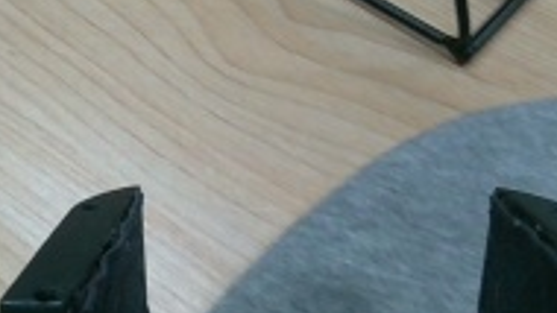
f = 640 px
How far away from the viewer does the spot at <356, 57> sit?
~7.2 inches.

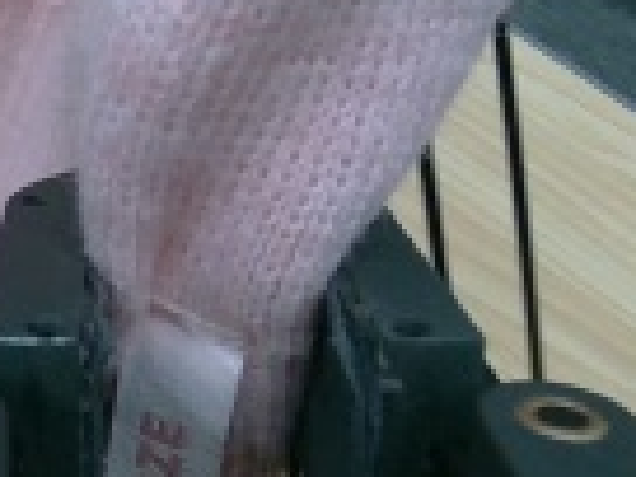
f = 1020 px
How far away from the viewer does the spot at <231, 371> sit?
~3.5 inches.

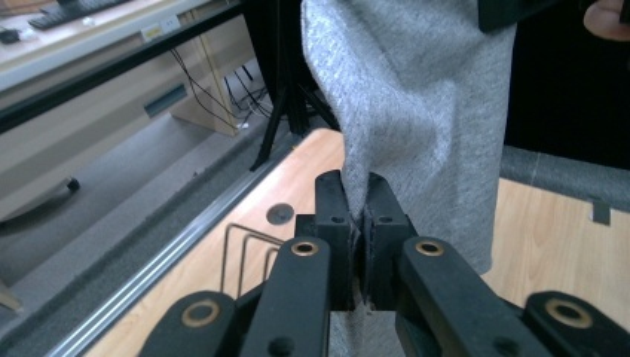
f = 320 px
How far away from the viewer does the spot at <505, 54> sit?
~6.3 inches.

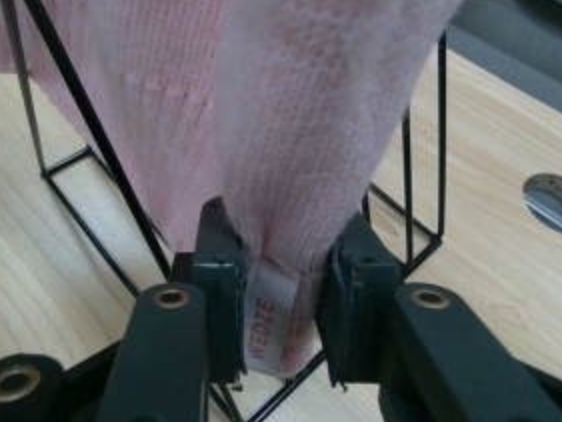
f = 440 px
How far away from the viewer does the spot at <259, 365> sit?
~3.9 inches.

